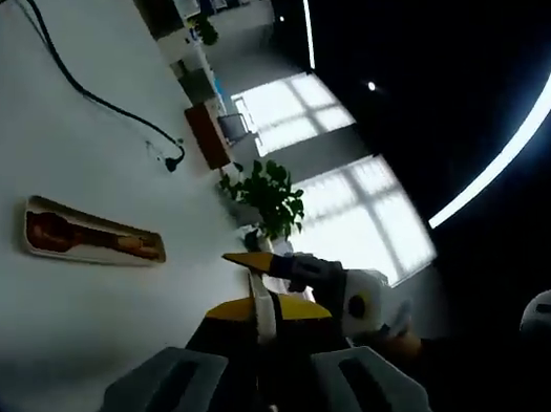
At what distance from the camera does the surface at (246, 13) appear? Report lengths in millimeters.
3732 mm.

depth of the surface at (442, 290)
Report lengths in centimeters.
197 cm.

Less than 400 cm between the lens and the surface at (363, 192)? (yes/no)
Yes.

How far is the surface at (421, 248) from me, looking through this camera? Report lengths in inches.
88 in.

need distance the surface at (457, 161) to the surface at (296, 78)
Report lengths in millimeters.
3336 mm.

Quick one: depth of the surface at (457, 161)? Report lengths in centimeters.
175 cm.

